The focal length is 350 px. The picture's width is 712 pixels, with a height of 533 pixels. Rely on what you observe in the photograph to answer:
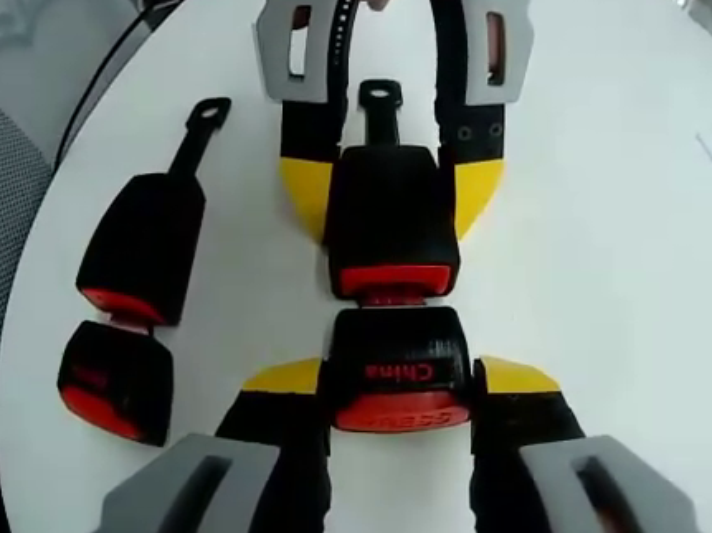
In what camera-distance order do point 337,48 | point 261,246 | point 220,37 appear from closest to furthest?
point 337,48 < point 261,246 < point 220,37

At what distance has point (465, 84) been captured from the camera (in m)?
0.107

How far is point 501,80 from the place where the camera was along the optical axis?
105 millimetres

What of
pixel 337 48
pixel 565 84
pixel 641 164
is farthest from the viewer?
pixel 565 84

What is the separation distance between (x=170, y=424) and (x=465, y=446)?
0.401 ft

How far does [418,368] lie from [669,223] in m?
0.206

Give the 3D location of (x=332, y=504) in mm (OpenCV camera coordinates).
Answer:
(-11, 94, 115)

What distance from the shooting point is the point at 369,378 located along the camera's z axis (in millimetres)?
115

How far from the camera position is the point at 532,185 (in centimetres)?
18.1

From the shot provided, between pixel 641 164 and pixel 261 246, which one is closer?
pixel 261 246

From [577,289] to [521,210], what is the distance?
5.3 cm

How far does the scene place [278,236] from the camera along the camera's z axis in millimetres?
169

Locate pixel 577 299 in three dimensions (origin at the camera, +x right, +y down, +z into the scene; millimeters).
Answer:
(108, 20, 149)

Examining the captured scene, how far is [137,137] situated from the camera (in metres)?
0.205

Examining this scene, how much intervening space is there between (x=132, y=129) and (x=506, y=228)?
0.262 meters

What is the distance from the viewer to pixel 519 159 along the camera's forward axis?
0.624 feet

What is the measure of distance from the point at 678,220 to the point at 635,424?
0.151m

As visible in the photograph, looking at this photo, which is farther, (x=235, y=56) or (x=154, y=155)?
(x=235, y=56)

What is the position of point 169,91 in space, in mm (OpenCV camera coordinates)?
(-154, -133, 228)

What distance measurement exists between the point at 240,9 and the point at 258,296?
33.3cm

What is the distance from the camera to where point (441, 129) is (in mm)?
123

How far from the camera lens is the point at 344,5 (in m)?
0.091

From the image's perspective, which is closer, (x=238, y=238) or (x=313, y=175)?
(x=313, y=175)
